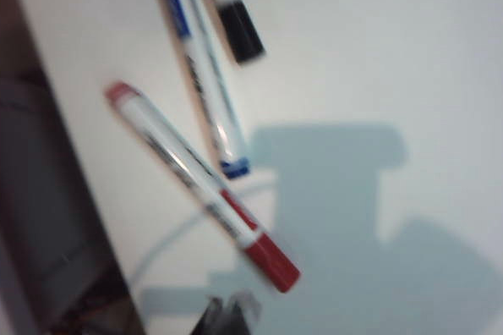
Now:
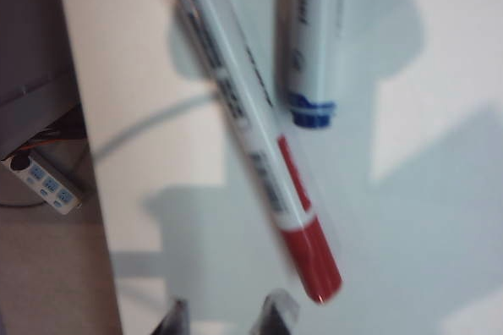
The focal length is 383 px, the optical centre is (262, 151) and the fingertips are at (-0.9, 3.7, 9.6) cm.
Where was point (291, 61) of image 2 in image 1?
[212, 144]
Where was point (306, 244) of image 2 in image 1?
[262, 251]
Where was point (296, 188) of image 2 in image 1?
[242, 218]
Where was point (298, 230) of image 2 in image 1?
[254, 244]
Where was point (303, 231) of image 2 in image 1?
[257, 243]
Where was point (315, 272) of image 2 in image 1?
[275, 269]
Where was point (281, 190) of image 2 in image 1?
[232, 222]
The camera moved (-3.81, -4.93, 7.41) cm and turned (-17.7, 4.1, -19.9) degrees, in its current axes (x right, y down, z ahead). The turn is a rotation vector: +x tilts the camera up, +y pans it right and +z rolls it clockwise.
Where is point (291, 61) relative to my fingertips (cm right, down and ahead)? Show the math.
In image 1: (212, 144)
Lens distortion: small
With the camera's turn undone = (212, 144) rotated by (17.7, -4.1, 19.9) degrees = (207, -1)
Parallax in x = 207 - 291 = -84 px
Pixels from centre = 207 - 262 = -55 px
Depth = (focal length * move right - pixels from centre * move ahead) / parallax = (383 * (-3.81) - (-55) * 7.41) / (-84) = (-1459.23 - (-407.55)) / (-84) = -1051.68 / (-84) = 12.5 cm
Right of the camera = (x - centre x) * depth / focal length = (291 - 262) * 12.5 / 383 = 0.9 cm
Down from the camera = (y - centre y) * depth / focal length = (61 - 151) * 12.5 / 383 = -2.9 cm
Offset = (right, down, depth) - fingertips = (0.9, -2.9, 12.5) - (-0.9, 3.7, 9.6) = (1.8, -6.6, 2.9) cm
Between the fingers? no
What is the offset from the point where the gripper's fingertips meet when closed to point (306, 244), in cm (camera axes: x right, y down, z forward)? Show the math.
In image 1: (262, 251)
Lens distortion: small
With the camera's turn undone = (262, 251) rotated by (17.7, -4.1, 19.9) degrees = (222, 122)
Parallax in y = 122 - 244 = -122 px
Pixels from centre = 122 - 151 = -29 px
Depth = (focal length * move down - pixels from centre * move ahead) / parallax = (383 * (-4.93) - (-29) * 7.41) / (-122) = (-1888.19 - (-214.89)) / (-122) = -1673.3 / (-122) = 13.7 cm
Right of the camera = (x - centre x) * depth / focal length = (306 - 262) * 13.7 / 383 = 1.6 cm
Down from the camera = (y - centre y) * depth / focal length = (244 - 151) * 13.7 / 383 = 3.3 cm
Offset = (right, down, depth) - fingertips = (1.6, 3.3, 13.7) - (-0.9, 3.7, 9.6) = (2.5, -0.4, 4.1) cm
Between the fingers? no
